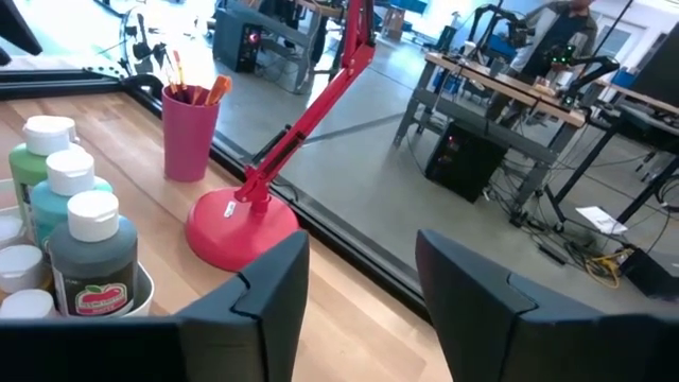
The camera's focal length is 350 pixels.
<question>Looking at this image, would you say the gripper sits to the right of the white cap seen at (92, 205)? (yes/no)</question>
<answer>Yes</answer>
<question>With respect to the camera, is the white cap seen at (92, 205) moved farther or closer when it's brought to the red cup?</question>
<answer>Farther</answer>
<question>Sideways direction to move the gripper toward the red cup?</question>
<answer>Left</answer>
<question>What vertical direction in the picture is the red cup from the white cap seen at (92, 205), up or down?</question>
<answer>Up</answer>
